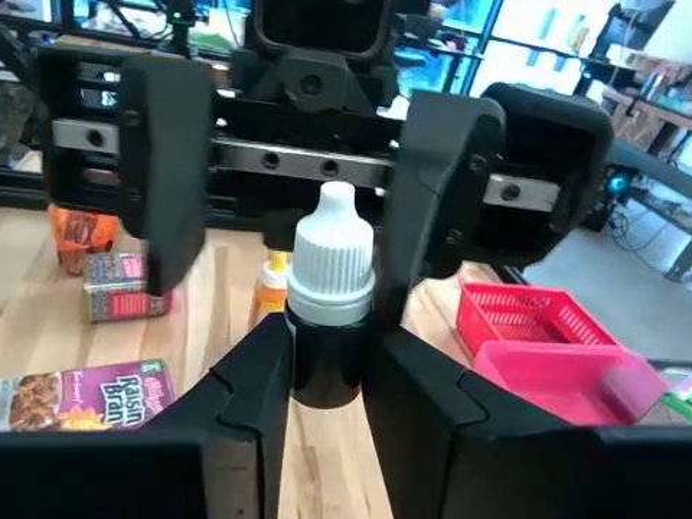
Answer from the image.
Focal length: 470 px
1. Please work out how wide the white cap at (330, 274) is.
Approx. 14 millimeters.
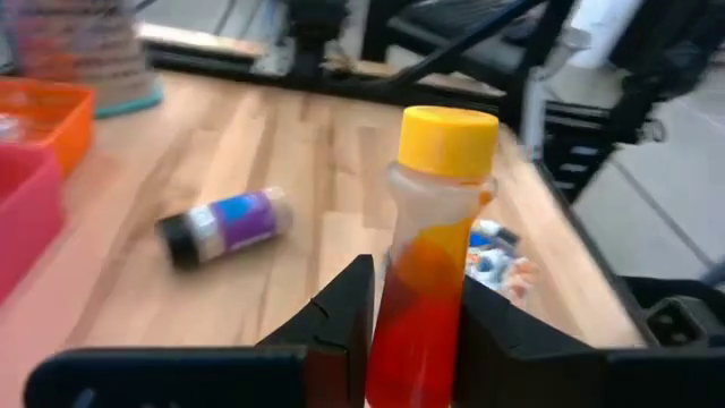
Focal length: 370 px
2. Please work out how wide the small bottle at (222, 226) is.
Approx. 43 millimeters.
